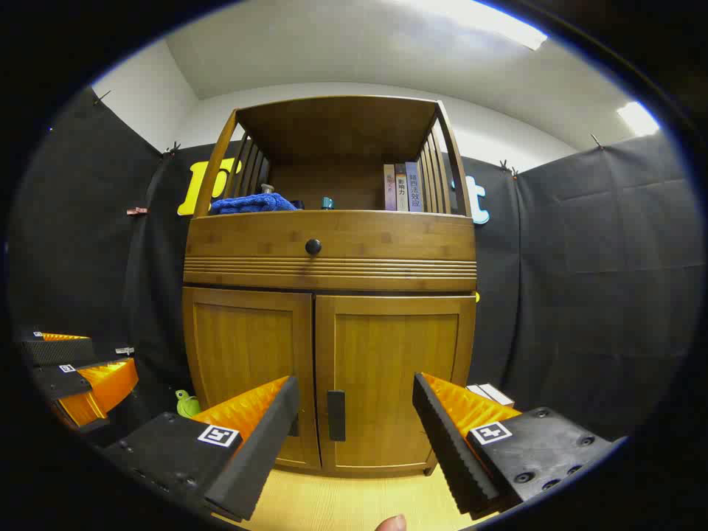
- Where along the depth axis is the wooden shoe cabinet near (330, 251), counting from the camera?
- about 38.4 cm
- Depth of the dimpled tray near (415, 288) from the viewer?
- No dimpled tray in view, so I can't say.
